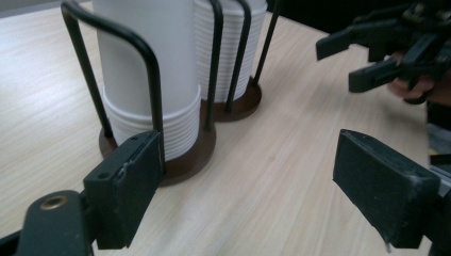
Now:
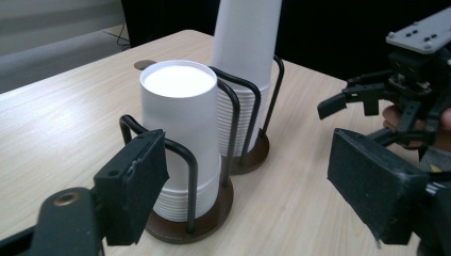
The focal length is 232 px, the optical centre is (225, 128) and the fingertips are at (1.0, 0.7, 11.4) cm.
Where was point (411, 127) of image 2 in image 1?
[420, 58]
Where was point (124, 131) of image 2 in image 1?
[72, 29]
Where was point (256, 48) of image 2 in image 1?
out of view
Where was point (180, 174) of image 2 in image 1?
[141, 89]
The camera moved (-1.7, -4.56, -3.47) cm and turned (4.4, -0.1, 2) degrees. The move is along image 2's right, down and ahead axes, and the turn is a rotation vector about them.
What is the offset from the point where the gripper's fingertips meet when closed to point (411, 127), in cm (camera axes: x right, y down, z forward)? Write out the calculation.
Match in image 1: (420, 58)
Lens distortion: small
With the camera's turn undone = (420, 58) rotated by (-4.4, 0.1, -2) degrees = (414, 70)
Disparity in y = 70 - 127 = -57 px
Pixels from centre = 70 - 128 = -58 px
Depth = (focal length * move down - pixels from centre * move ahead) / disparity = (232 * (-4.56) - (-58) * (-3.47)) / (-57) = (-1057.92 - 201.26) / (-57) = -1259.18 / (-57) = 22.1 cm
Right of the camera ~ 17.9 cm
Down from the camera ~ -0.1 cm
Offset = (right, down, depth) - fingertips = (17.9, -0.1, 22.1) - (1.0, 0.7, 11.4) = (16.9, -0.8, 10.7) cm
Between the fingers? no
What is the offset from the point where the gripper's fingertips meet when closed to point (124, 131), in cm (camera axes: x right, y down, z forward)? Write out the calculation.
Match in image 1: (72, 29)
Lens distortion: small
With the camera's turn undone = (72, 29) rotated by (-4.4, 0.1, -2) degrees = (74, 55)
Disparity in y = 55 - 131 = -76 px
Pixels from centre = 55 - 128 = -73 px
Depth = (focal length * move down - pixels from centre * move ahead) / disparity = (232 * (-4.56) - (-73) * (-3.47)) / (-76) = (-1057.92 - 253.31) / (-76) = -1311.23 / (-76) = 17.3 cm
Right of the camera = (x - centre x) * depth / focal length = (124 - 225) * 17.3 / 232 = -7.5 cm
Down from the camera = (y - centre y) * depth / focal length = (131 - 128) * 17.3 / 232 = 0.2 cm
Offset = (right, down, depth) - fingertips = (-7.5, 0.2, 17.3) - (1.0, 0.7, 11.4) = (-8.5, -0.5, 5.9) cm
Between the fingers? no
